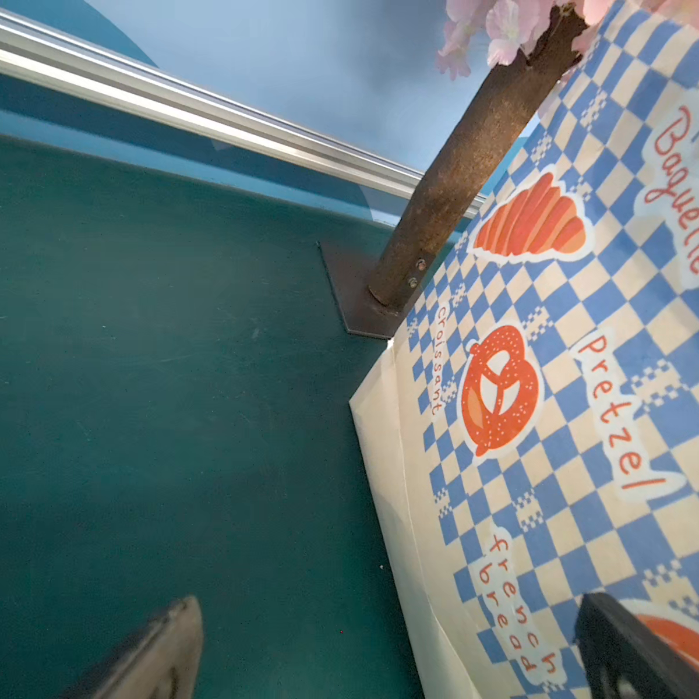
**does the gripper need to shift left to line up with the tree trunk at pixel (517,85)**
no

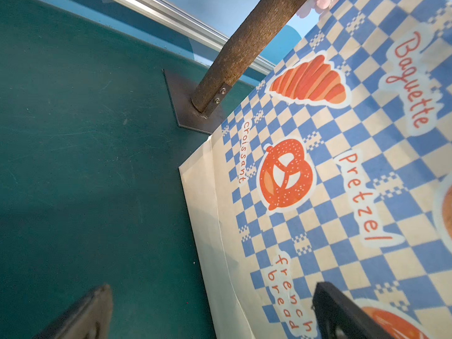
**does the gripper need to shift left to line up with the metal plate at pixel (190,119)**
yes

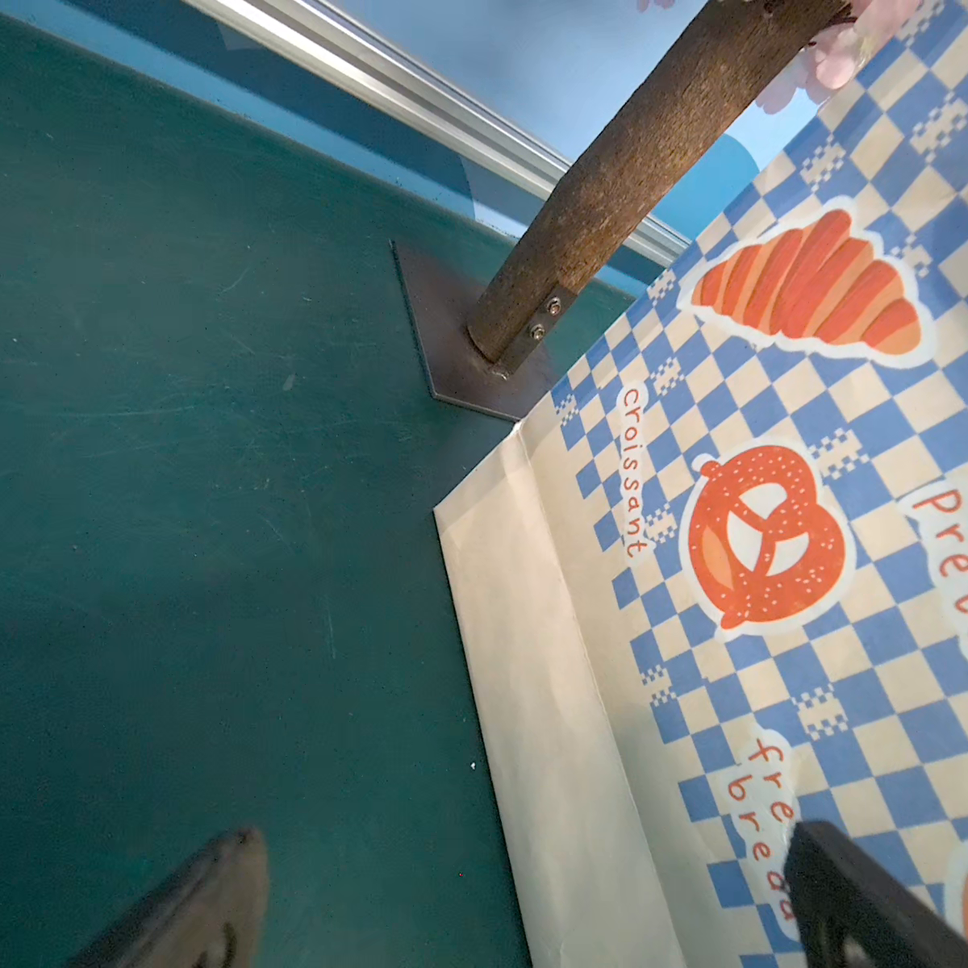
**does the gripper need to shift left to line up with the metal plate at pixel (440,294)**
yes

